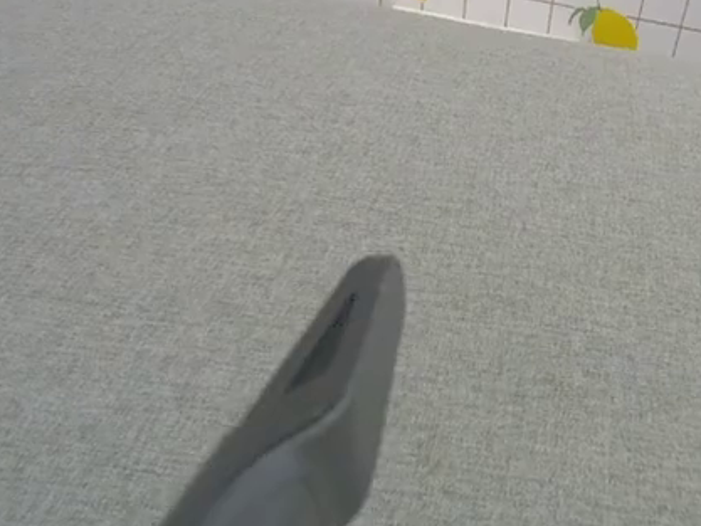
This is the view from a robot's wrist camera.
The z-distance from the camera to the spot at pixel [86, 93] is 352 millimeters.
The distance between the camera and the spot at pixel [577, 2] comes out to 870 millimeters.
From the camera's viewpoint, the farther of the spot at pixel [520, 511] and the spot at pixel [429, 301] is the spot at pixel [429, 301].
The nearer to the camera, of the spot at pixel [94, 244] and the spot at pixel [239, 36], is the spot at pixel [94, 244].
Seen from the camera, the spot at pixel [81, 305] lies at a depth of 255 millimeters.
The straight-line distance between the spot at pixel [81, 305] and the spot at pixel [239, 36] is 186 millimeters.
